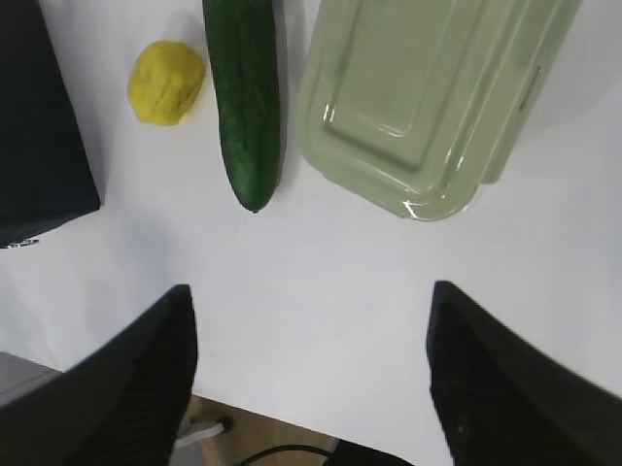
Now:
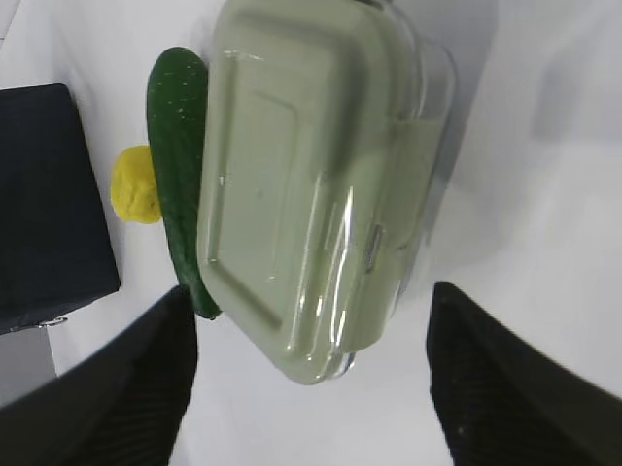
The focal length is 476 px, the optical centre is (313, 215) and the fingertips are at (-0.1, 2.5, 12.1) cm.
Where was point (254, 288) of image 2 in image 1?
[380, 143]
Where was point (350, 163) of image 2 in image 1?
out of view
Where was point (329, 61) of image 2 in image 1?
out of view
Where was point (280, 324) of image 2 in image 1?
[419, 166]
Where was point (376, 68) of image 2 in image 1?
out of view
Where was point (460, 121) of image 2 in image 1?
out of view
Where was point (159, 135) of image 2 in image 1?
[225, 18]
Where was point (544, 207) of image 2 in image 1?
out of view
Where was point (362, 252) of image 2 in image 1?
[520, 89]
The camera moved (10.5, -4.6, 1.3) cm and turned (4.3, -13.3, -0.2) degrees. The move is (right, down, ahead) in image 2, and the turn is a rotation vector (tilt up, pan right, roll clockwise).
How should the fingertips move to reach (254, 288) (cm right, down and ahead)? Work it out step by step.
In image 1: (380, 143)
Lens distortion: small
With the camera's turn undone = (380, 143) rotated by (-4.3, 13.3, 0.2) degrees = (498, 176)
Disparity in x = 498 − 254 = 244 px
Pixels from centre = 498 − 313 = 185 px
Depth = (focal length × move right − pixels from centre × move ahead) / disparity = (476 × 10.5 − 185 × 1.3) / 244 = (4998 − 240.5) / 244 = 4757.5 / 244 = 19.5 cm
Right of the camera = (x − centre x) × depth / focal length = (254 − 313) × 19.5 / 476 = -2.4 cm
Down from the camera = (y − centre y) × depth / focal length = (288 − 215) × 19.5 / 476 = 3.0 cm
Offset = (right, down, depth) − fingertips = (-2.4, 3.0, 19.5) − (-0.1, 2.5, 12.1) = (-2.3, 0.5, 7.4) cm
Between the fingers? no
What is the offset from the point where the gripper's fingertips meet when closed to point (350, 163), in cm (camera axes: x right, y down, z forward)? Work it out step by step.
In image 1: out of view, so can't triangulate
Estimated depth ≈ 14.2 cm
Right of the camera = (x − centre x) × depth / focal length = (350 − 313) × 14.2 / 476 = 1.1 cm
Down from the camera = (y − centre y) × depth / focal length = (163 − 215) × 14.2 / 476 = -1.6 cm
Offset = (right, down, depth) − fingertips = (1.1, -1.6, 14.2) − (-0.1, 2.5, 12.1) = (1.2, -4.1, 2.1) cm
Between the fingers? no
